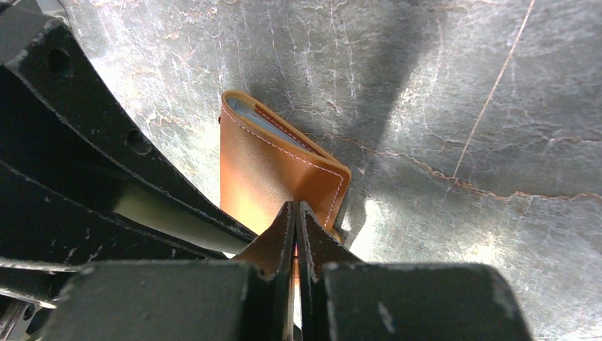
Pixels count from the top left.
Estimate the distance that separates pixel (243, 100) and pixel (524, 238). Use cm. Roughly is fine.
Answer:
13 cm.
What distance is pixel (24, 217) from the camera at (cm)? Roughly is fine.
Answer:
7 cm.
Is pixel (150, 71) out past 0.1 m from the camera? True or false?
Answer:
True.
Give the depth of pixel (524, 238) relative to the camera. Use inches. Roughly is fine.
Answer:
4 in.
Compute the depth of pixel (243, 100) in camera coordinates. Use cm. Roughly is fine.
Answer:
15 cm.
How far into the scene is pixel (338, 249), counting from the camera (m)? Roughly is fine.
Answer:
0.09 m.
